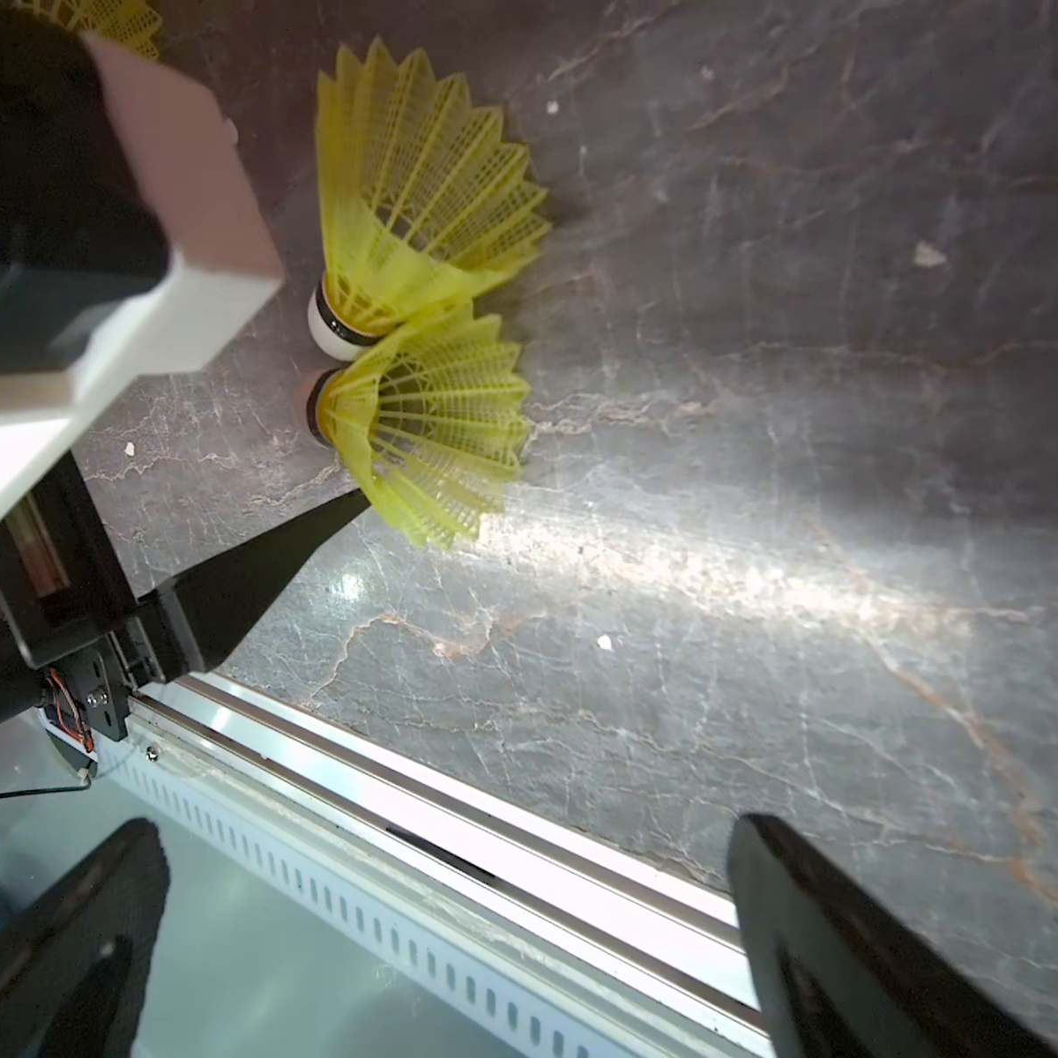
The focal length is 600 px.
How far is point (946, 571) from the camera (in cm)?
14.4
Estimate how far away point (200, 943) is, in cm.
44.2
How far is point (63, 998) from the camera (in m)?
0.071
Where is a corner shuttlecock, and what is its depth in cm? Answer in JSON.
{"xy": [417, 413], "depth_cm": 17.7}
